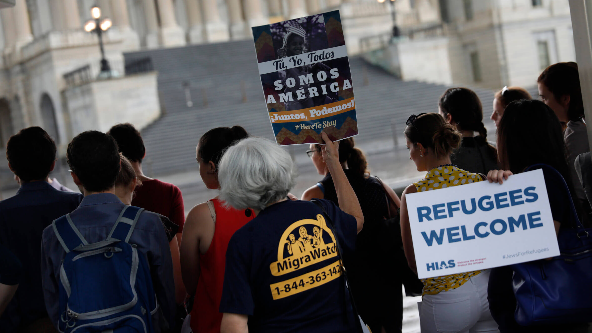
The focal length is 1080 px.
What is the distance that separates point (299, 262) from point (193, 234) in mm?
925

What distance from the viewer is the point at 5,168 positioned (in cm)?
5174

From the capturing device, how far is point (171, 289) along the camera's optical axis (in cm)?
480

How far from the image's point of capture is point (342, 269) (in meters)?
4.23

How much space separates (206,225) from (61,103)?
49.2m

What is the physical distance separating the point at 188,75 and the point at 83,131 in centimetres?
4712

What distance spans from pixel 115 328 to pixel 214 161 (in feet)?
4.01

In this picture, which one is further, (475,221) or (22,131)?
(22,131)

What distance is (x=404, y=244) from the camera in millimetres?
5480

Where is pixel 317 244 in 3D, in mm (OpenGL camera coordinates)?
(81, -299, -4105)

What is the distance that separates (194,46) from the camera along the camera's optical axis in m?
57.3

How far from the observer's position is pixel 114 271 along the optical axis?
171 inches

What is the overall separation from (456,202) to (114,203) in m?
1.49

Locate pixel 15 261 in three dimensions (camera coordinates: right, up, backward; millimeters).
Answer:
(-1268, -431, -4865)

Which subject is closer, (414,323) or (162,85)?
(414,323)

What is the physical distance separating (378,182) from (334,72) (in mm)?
1744

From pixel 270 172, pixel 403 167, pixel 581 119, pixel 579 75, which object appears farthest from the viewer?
pixel 403 167

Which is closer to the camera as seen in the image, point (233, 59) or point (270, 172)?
point (270, 172)

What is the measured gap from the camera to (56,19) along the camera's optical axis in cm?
5773

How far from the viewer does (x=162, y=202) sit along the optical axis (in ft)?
23.3

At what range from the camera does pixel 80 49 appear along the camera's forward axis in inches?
2140

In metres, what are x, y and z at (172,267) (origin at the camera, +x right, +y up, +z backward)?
(-0.55, -0.45, -4.80)

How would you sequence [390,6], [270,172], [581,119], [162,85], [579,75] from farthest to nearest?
[390,6] → [162,85] → [581,119] → [579,75] → [270,172]
